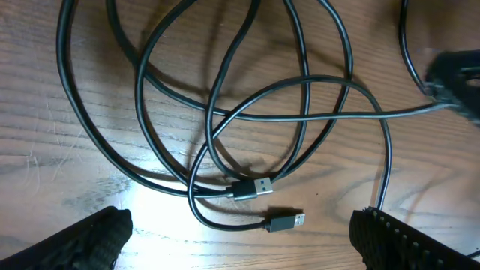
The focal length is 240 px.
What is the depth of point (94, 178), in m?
0.161
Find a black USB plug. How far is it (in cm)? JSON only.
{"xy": [245, 190], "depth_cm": 18.4}
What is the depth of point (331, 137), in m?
0.214
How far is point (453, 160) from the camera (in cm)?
28.6
